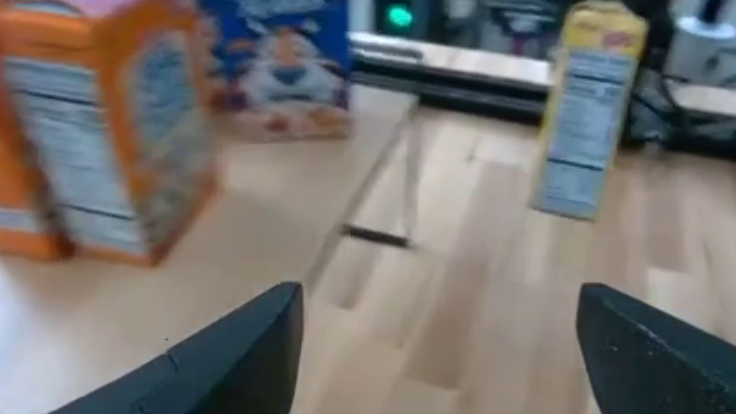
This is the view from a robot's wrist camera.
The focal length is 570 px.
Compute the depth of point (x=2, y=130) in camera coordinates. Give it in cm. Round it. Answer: roughly 23 cm
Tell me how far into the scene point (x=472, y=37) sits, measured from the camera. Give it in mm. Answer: roughly 2570 mm
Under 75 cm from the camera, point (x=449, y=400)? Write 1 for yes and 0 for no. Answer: 1
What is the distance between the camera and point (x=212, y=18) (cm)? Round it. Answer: roughly 31 cm
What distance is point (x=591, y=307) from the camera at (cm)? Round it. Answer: roughly 10 cm
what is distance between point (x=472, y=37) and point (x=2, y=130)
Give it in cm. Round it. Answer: roughly 253 cm
